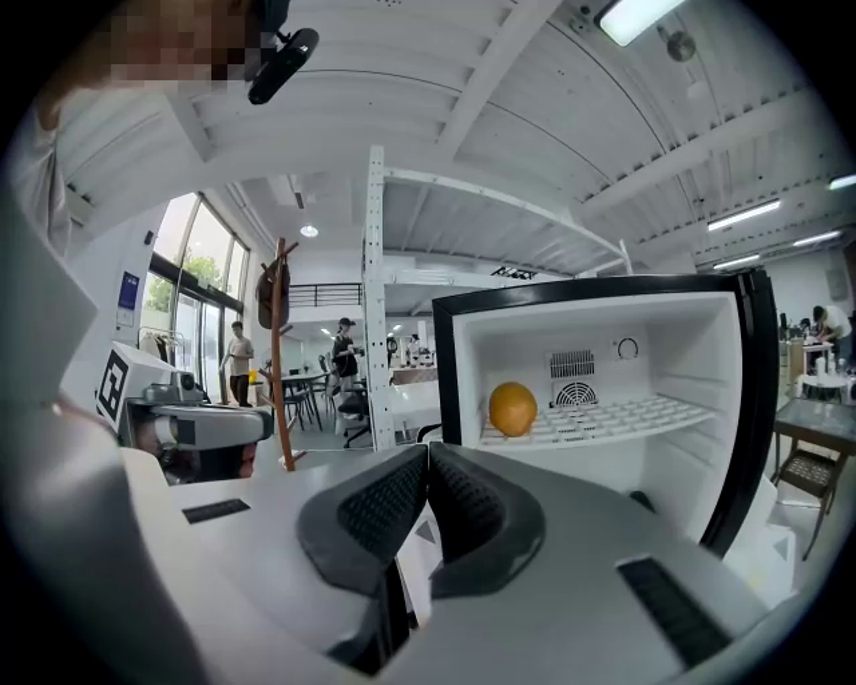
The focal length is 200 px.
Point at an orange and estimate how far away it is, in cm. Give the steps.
Location: (514, 408)
Endpoints: (488, 409), (537, 409)
Size in pixels = 537 − 488 = 49 px
Actual size ≈ 6.4 cm
Distance from the camera = focal length × actual size / size in pixels = 200 × 6.4 / 49 = 26.1 cm
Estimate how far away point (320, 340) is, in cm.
582.8
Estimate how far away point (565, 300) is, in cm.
17.2
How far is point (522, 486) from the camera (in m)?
0.06
